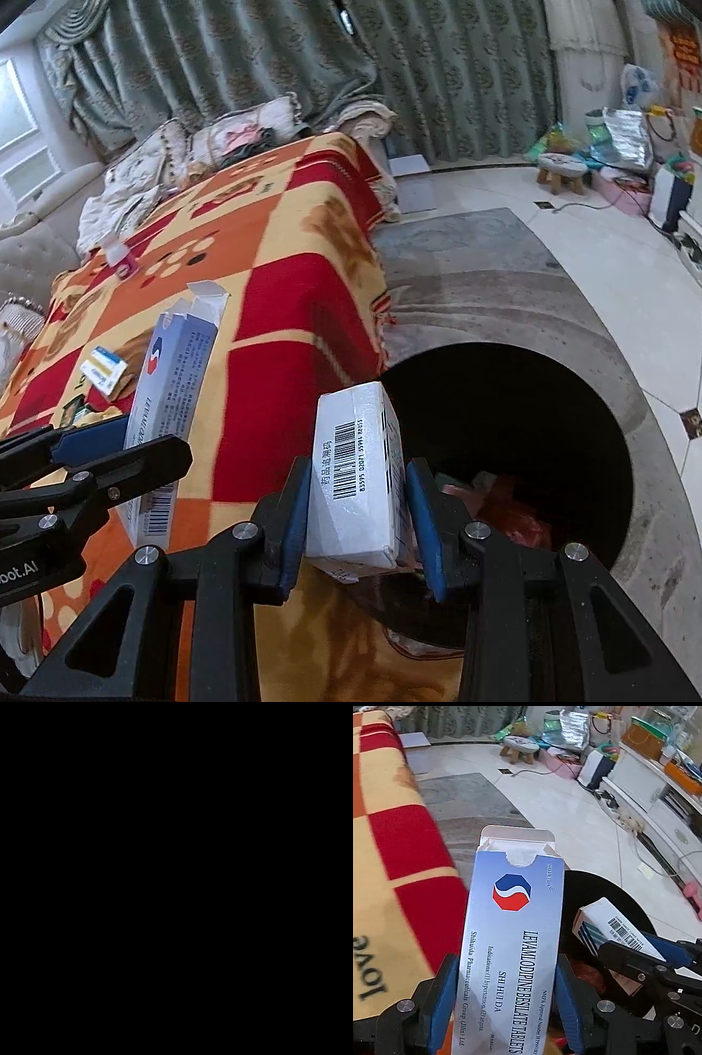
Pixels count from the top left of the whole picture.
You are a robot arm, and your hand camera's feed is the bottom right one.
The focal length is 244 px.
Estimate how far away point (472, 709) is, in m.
1.583
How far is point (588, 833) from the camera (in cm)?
122.8
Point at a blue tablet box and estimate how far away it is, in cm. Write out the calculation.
Position in the image: (511, 956)
Opposite edges: (462, 942), (557, 954)
Span in pixels = √((557 - 462)² + (954 - 942)²) = 96 px
True span ≈ 4.3 cm
Distance from the camera = focal length · true span / span in pixels = 244 · 4.3 / 96 = 10.9 cm
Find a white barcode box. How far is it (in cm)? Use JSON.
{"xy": [611, 927], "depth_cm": 15.3}
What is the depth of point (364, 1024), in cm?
6.7
